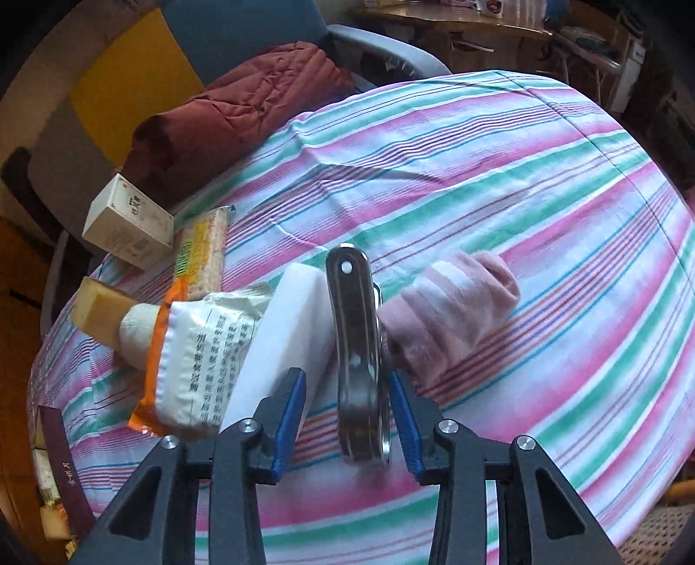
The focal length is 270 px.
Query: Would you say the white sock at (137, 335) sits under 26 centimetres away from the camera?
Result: Yes
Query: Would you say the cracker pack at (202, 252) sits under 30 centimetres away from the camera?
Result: Yes
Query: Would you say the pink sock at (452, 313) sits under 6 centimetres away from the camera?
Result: No
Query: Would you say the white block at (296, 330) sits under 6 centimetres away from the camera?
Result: No
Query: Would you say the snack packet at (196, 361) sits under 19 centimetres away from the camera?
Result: Yes
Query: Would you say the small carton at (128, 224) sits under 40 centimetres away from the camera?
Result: Yes
